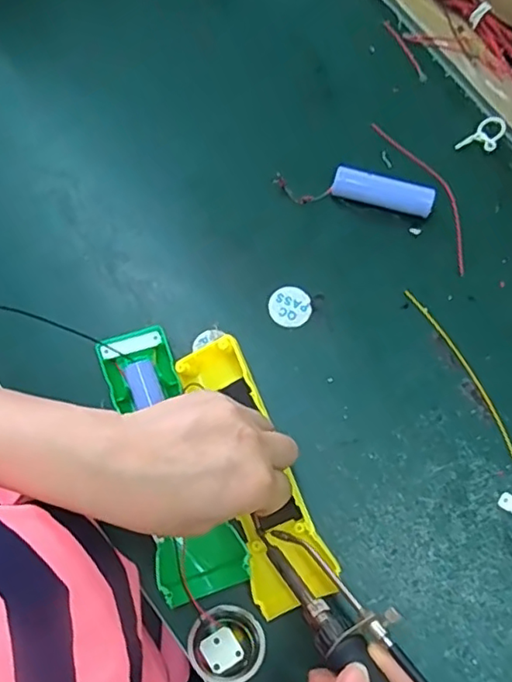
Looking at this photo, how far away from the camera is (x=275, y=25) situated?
1.533 ft

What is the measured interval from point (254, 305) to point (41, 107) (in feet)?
0.697

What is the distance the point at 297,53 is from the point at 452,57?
0.111 meters

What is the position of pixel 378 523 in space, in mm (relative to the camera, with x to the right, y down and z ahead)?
(75, 113, 358)

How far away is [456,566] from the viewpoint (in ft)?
1.149

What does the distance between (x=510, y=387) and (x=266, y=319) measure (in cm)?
16.3

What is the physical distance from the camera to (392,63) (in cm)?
46.0

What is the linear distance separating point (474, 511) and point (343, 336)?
137mm

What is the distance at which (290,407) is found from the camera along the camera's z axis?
37.8 centimetres

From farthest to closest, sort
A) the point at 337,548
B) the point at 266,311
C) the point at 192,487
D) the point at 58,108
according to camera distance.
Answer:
the point at 58,108, the point at 266,311, the point at 337,548, the point at 192,487

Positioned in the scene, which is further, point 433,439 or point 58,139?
point 58,139

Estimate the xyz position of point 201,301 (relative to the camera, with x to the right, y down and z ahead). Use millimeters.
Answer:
(-36, -24, 405)

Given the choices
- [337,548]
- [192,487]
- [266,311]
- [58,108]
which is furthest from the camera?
[58,108]

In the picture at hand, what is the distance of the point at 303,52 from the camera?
458mm

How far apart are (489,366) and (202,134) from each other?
25.0 centimetres

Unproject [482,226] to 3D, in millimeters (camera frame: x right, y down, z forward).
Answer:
(154, -75, 419)

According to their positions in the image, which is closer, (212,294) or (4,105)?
(212,294)

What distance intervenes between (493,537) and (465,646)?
0.220ft

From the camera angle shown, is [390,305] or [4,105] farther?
[4,105]

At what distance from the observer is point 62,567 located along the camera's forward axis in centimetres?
24.8

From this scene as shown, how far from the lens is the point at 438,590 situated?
1.136 ft

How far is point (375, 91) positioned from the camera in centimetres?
45.3

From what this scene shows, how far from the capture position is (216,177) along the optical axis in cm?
42.9
